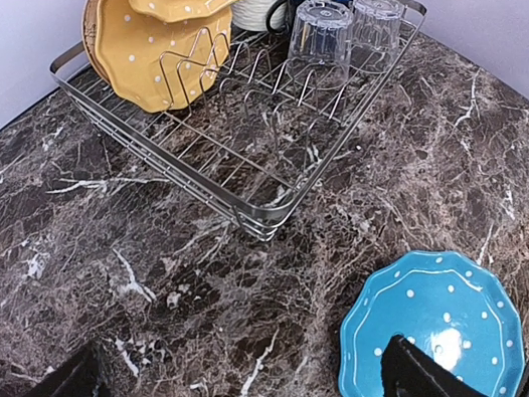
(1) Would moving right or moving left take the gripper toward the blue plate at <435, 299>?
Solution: right
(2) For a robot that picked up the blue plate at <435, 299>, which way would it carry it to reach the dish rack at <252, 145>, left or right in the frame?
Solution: left
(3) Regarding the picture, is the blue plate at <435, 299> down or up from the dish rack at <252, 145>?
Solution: down
